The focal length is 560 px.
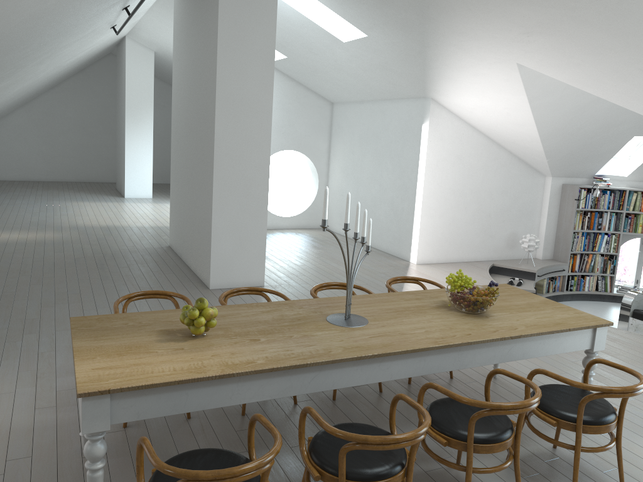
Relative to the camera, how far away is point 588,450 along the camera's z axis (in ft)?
10.0

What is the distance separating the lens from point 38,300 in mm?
5984

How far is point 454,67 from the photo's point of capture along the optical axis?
704cm

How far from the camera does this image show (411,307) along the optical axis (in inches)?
151

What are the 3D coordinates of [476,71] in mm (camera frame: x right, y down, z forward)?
(1910, -1883, 6870)

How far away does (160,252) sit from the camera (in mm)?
8605

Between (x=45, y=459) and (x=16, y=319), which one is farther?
(x=16, y=319)

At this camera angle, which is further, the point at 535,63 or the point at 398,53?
the point at 398,53

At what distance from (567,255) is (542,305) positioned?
20.5ft

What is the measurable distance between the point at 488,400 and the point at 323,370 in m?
1.04

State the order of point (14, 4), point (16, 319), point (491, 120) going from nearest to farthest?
point (14, 4) → point (16, 319) → point (491, 120)

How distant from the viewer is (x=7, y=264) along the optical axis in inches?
290

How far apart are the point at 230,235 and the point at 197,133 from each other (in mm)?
1500

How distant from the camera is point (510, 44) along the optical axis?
5845 millimetres

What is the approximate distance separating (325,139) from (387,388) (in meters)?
7.80

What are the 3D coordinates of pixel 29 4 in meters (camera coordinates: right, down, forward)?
(-2.23, -1.68, 4.26)

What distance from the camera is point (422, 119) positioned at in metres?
8.72

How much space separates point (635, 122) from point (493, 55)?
338 cm

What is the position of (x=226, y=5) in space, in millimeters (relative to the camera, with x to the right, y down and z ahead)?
(-1073, -2481, 6321)

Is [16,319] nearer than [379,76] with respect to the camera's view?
Yes

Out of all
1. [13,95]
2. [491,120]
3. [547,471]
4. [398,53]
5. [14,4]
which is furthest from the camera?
[13,95]

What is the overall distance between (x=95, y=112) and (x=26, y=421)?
15963 mm

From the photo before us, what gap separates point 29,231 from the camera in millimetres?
9558
